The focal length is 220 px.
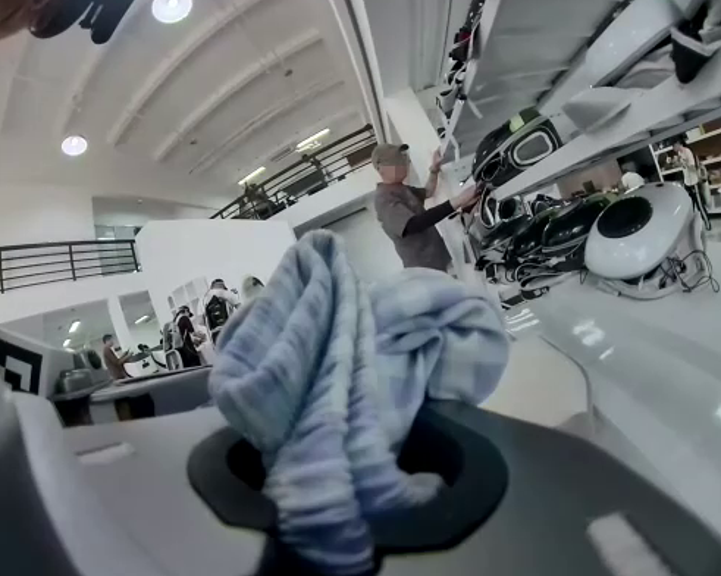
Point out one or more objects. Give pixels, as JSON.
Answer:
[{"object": "cloth", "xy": [334, 365]}]

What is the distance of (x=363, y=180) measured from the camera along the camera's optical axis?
3941 mm

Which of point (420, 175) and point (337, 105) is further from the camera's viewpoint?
point (337, 105)

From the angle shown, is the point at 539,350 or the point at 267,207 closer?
the point at 539,350

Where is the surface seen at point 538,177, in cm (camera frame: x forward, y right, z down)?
(50.9, 52.4, -31.8)

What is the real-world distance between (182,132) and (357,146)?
14.667ft

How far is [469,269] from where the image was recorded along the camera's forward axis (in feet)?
5.382

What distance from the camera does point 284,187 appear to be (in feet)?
14.177

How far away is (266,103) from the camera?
4.266 meters

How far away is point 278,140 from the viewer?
220.95 inches

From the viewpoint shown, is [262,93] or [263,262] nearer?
[263,262]

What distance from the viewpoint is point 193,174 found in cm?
524.9

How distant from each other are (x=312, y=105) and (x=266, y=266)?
5027mm

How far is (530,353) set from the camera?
768 mm

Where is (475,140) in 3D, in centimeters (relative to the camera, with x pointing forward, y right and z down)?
(115.1, 73.1, -92.1)

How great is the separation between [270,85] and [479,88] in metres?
5.733

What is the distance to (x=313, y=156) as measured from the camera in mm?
4134

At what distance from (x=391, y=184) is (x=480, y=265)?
77.9 centimetres
